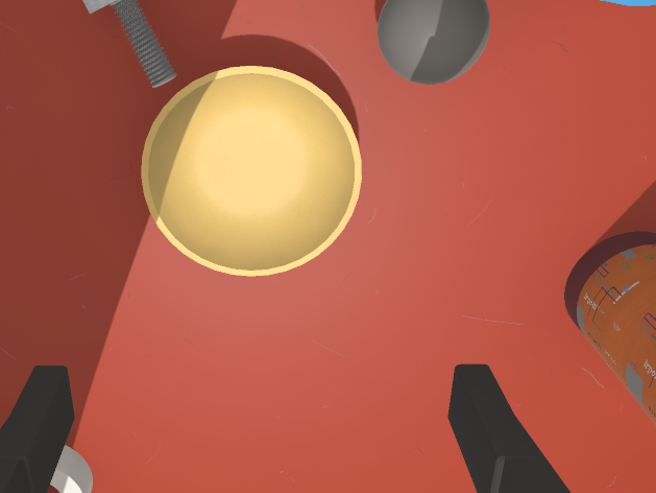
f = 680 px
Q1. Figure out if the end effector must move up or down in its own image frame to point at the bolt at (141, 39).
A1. up

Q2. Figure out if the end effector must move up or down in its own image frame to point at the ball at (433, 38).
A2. up

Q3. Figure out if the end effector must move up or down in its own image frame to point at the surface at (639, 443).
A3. down

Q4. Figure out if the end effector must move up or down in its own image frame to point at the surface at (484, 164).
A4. up

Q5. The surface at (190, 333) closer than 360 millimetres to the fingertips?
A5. yep

